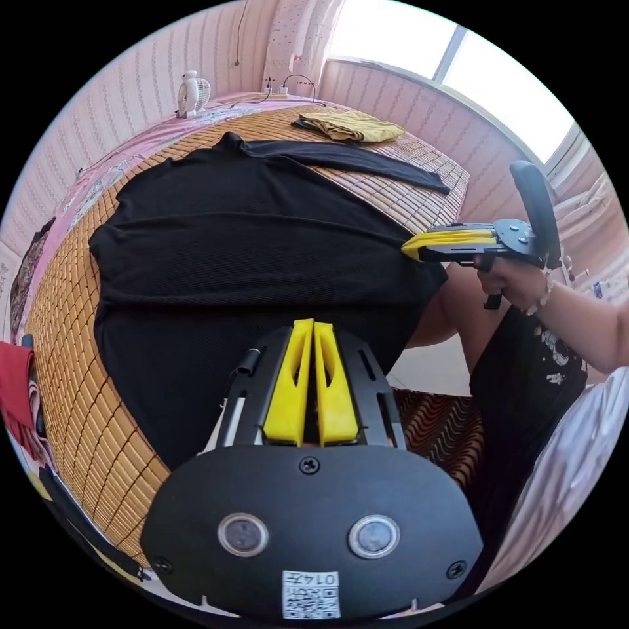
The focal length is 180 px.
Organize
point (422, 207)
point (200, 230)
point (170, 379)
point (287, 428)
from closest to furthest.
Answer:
point (287, 428), point (170, 379), point (200, 230), point (422, 207)

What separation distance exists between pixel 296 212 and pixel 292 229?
0.037 meters

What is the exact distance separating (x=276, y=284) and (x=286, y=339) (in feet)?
0.398

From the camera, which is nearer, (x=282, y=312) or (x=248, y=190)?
(x=282, y=312)

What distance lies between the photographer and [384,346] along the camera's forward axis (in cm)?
21.4

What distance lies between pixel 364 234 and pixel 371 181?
189 millimetres

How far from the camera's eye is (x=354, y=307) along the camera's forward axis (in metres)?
0.216

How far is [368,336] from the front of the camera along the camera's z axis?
211 millimetres

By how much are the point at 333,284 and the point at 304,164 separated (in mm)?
293

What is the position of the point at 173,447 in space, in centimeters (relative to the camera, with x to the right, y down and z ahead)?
(-15.9, 13.8, 13.7)

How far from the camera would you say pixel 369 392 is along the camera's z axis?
0.246 ft

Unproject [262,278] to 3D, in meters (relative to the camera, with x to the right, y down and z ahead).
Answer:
(-0.065, -0.051, 0.208)

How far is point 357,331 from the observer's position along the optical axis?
8.23 inches

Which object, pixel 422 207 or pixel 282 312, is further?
pixel 422 207

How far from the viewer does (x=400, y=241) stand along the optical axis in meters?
0.254

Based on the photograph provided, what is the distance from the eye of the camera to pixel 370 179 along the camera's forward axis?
320 mm

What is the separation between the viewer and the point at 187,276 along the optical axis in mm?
195

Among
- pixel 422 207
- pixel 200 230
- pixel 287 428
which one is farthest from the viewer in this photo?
pixel 422 207

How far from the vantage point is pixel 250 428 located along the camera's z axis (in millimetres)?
60

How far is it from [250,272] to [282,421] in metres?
0.186

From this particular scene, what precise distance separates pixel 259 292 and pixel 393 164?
50.4 cm

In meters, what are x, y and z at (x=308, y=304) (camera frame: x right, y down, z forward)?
(-0.010, -0.019, 0.206)

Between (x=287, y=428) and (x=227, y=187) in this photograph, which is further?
(x=227, y=187)
